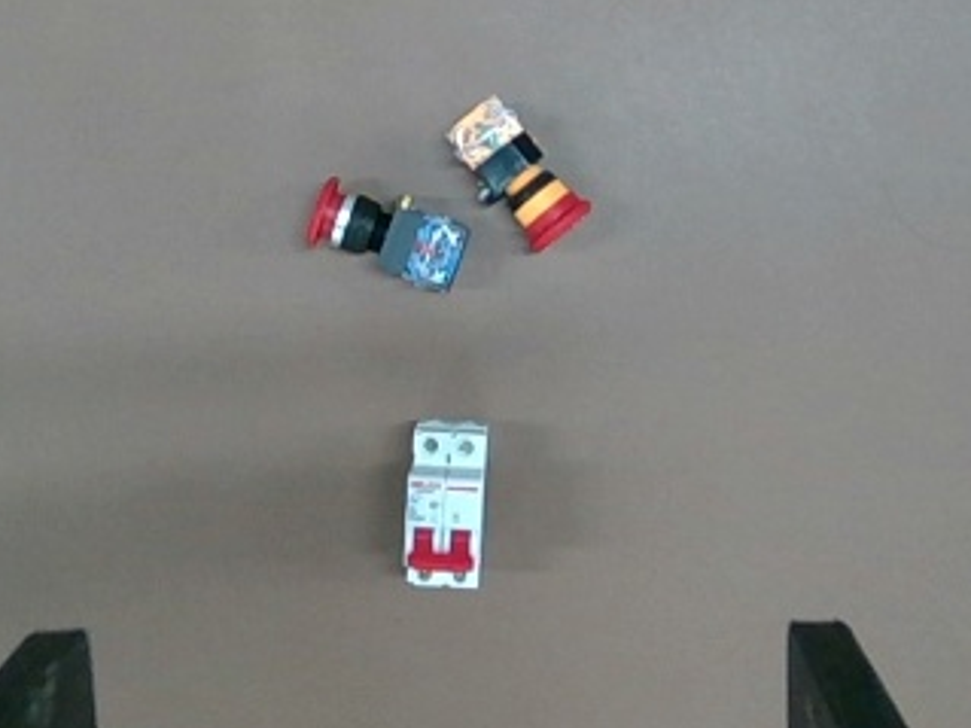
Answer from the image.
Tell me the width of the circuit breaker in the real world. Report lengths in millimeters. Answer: 37
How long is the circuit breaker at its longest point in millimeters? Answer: 77
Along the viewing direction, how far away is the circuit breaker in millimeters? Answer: 555
